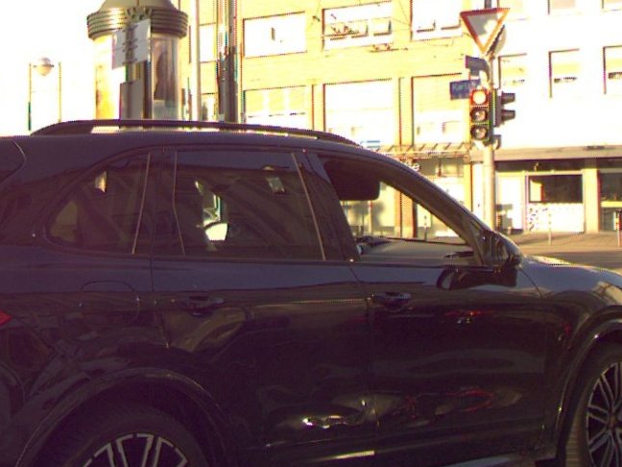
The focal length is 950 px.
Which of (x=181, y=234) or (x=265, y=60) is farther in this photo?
(x=265, y=60)

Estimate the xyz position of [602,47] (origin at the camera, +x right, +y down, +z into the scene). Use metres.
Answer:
(10.40, -6.67, 38.09)

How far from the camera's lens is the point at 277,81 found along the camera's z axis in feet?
140

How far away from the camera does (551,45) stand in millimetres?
38706

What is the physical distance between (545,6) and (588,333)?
1377 inches

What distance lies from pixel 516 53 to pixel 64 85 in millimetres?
21370

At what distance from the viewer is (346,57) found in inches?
1629

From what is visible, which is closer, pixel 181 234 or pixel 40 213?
pixel 40 213

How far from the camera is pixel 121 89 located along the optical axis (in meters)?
11.9

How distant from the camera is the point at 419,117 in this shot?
40897mm

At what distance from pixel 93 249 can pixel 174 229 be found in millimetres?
680

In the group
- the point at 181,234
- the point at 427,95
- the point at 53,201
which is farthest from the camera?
the point at 427,95

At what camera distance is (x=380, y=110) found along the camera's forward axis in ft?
135

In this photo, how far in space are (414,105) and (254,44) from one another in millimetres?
7633

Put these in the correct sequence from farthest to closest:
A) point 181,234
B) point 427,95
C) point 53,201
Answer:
point 427,95 → point 181,234 → point 53,201

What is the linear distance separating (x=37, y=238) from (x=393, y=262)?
187 centimetres

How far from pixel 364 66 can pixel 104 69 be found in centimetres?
2704

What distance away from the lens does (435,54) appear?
131ft

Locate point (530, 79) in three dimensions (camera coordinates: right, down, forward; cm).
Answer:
(805, -574, 3885)

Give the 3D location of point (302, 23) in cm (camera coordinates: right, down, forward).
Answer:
(-43, -882, 4195)

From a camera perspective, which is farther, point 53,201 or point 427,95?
point 427,95

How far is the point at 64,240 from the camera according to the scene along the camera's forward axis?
303 cm

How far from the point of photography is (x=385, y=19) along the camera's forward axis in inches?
1603
